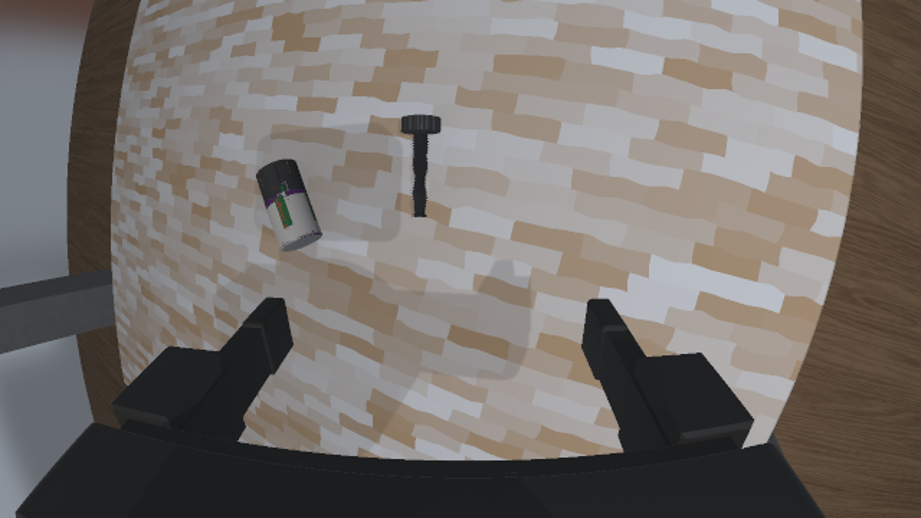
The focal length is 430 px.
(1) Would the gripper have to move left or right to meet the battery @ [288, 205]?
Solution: left
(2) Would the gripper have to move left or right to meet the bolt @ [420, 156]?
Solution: left
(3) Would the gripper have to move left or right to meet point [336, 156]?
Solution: left
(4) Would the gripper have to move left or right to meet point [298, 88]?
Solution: left
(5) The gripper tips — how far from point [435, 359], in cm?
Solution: 16.1 centimeters
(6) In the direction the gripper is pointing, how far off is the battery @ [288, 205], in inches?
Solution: 6.4 inches
